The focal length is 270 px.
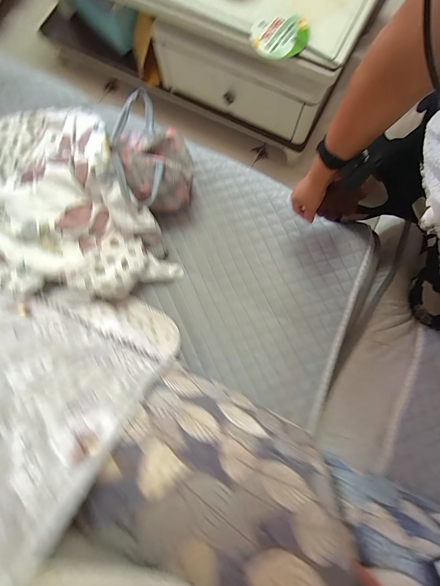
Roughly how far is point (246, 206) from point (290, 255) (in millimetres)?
176

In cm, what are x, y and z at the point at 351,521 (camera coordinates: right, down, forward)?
(19.9, 34.6, 40.4)

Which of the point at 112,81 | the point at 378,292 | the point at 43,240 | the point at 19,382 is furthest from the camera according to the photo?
the point at 112,81

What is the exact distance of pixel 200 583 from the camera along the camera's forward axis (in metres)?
0.281

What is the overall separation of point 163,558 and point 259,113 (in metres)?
1.285

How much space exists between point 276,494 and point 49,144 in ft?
3.118

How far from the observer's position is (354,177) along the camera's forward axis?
442mm

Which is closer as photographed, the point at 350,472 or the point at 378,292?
the point at 350,472

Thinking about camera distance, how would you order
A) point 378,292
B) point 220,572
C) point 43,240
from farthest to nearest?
point 378,292 → point 43,240 → point 220,572

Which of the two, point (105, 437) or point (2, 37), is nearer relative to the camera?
point (105, 437)

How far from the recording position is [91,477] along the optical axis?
0.297 meters

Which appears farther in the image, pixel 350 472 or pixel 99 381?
pixel 350 472

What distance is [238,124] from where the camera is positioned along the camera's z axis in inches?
42.96

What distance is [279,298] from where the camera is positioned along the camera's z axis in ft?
2.222

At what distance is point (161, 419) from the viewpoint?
40.1 cm

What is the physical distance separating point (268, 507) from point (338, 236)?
589 mm

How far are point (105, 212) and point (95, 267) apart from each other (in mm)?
128

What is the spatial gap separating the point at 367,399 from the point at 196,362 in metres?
0.420

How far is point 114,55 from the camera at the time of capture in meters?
1.107

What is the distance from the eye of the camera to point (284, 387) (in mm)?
635

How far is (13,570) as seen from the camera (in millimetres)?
215

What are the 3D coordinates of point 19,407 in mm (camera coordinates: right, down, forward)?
(-252, 144, 335)

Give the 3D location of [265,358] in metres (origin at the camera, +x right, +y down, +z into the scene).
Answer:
(0.109, 0.157, 0.639)
